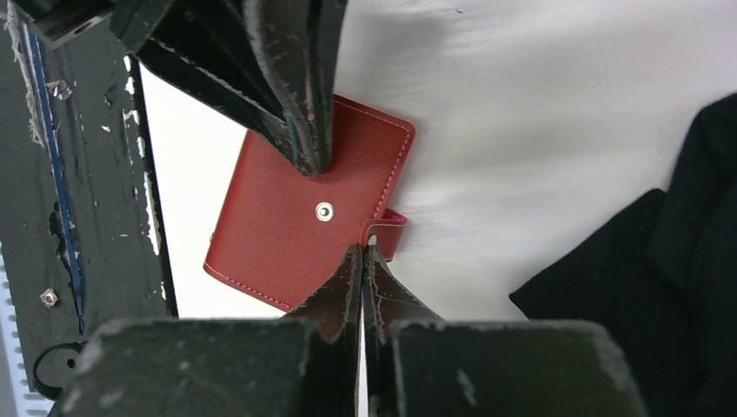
In this image, which is closer: point (x=360, y=115) or point (x=62, y=42)?
A. point (x=360, y=115) B. point (x=62, y=42)
B
Estimate the distance from the camera to point (x=247, y=367).
A. 0.031 m B. 0.046 m C. 0.068 m
A
Which is further into the scene, point (x=18, y=287) or point (x=429, y=27)?
A. point (x=429, y=27) B. point (x=18, y=287)
B
How far from the camera would you say point (x=704, y=50) is?
A. 0.151 m B. 0.232 m C. 0.357 m
A
